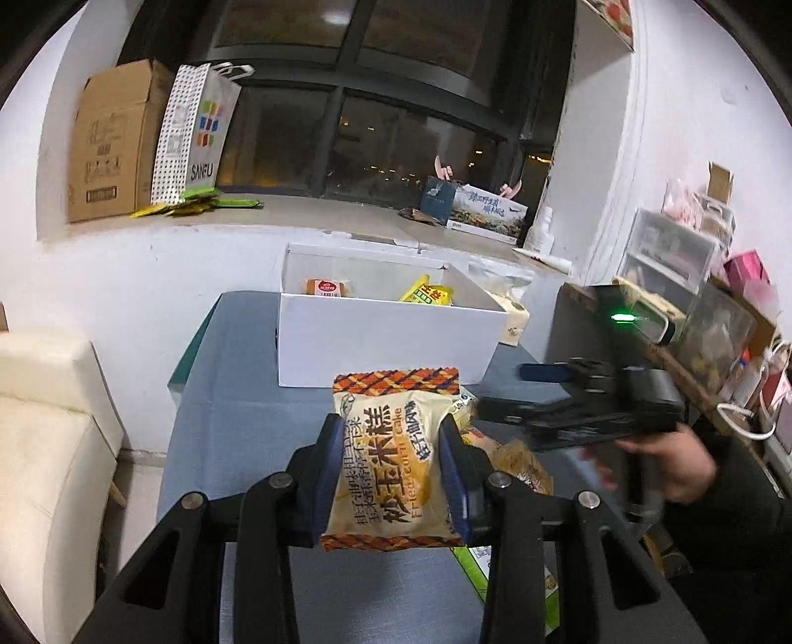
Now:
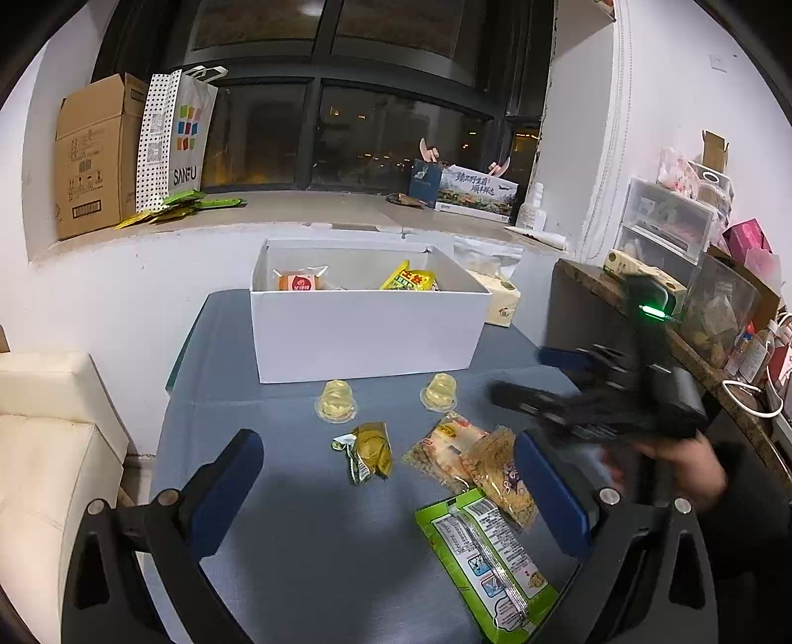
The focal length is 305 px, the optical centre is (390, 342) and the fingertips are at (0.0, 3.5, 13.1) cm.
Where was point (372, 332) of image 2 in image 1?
[397, 344]
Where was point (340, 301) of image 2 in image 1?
[365, 309]
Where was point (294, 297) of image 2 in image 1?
[323, 302]
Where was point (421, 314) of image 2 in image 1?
[440, 328]
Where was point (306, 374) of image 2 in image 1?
[324, 380]
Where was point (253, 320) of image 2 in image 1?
[280, 321]
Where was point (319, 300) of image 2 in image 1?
[346, 307]
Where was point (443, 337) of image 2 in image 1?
[459, 352]
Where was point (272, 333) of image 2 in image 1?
[299, 336]
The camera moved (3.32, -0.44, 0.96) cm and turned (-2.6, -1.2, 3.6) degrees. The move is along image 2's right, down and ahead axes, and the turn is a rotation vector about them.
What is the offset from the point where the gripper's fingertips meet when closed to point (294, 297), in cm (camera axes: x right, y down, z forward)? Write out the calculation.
Match in image 1: (323, 302)
Lens distortion: too large to triangulate
Depth ≈ 28.7 cm
Right of the camera ≈ -9.4 cm
Down from the camera ≈ -4.4 cm
Offset = (right, down, depth) - fingertips = (-9.4, -4.4, 28.7) - (0.0, 3.5, 13.1) = (-9.4, -7.9, 15.6) cm
Between the fingers? no
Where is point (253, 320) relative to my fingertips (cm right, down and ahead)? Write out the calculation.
Match in image 1: (280, 321)
Lens distortion: too large to triangulate
Depth ≈ 28.8 cm
Right of the camera ≈ -14.0 cm
Down from the camera ≈ -2.3 cm
Offset = (right, down, depth) - fingertips = (-14.0, -2.3, 28.8) - (0.0, 3.5, 13.1) = (-14.0, -5.8, 15.7) cm
Between the fingers? no
